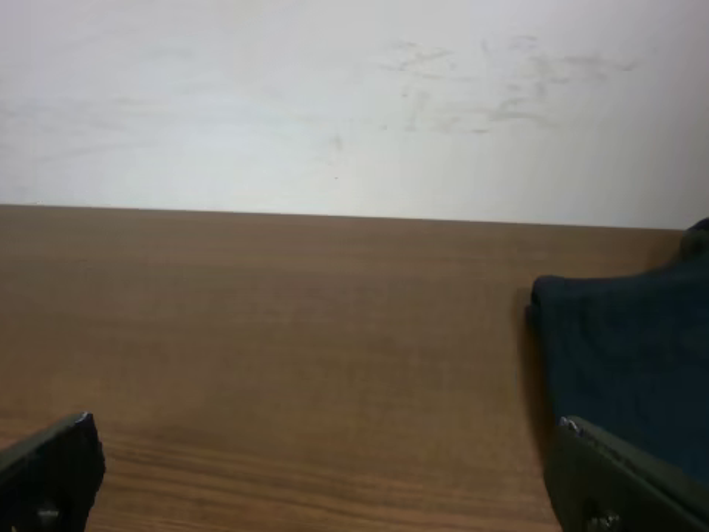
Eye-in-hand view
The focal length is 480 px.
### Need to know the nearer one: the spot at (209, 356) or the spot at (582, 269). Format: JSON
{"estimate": "spot at (209, 356)"}

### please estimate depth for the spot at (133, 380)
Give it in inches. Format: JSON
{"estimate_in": 14.1}

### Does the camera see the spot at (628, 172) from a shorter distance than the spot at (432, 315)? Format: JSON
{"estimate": false}

